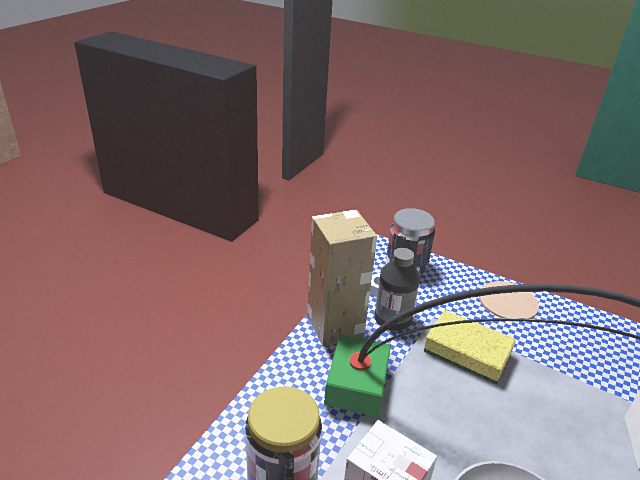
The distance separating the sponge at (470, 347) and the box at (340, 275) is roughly 22 cm.
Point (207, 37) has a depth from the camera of 460 cm.
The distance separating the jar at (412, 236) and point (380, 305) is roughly 14 cm.
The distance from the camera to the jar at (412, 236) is 94 cm.
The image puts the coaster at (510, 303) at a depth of 93 cm.
